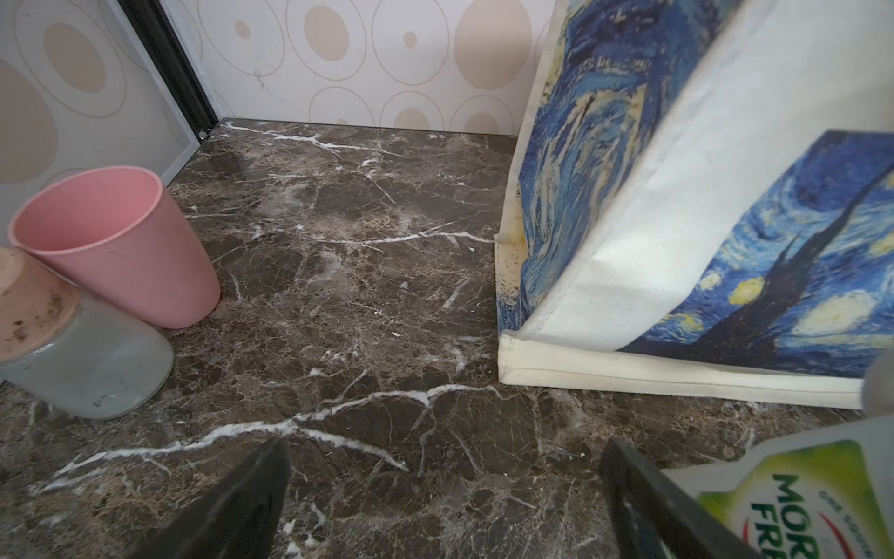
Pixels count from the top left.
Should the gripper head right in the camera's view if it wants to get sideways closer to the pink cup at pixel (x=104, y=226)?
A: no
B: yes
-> A: no
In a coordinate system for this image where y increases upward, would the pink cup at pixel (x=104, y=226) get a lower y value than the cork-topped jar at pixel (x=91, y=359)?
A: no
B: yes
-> A: no
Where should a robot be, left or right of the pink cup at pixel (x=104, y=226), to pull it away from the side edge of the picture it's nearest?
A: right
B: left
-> A: right
